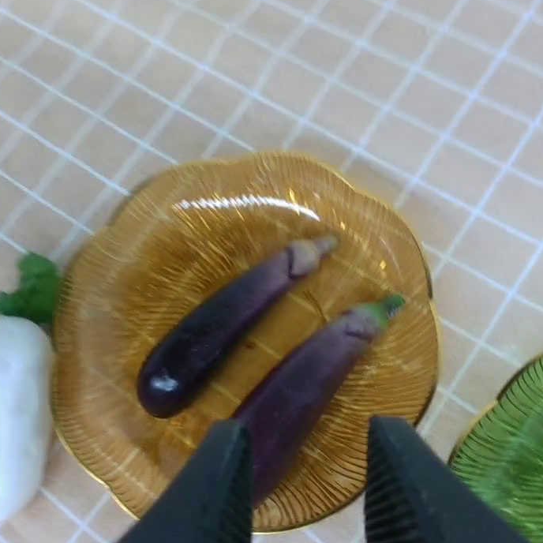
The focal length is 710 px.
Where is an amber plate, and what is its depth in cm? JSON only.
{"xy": [212, 215], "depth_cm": 48.9}
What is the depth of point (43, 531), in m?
0.45
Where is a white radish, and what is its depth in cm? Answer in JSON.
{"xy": [1, 387], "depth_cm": 43.8}
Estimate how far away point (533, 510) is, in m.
0.41
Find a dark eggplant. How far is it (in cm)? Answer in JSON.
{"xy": [184, 360], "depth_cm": 43.5}
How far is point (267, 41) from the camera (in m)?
0.55
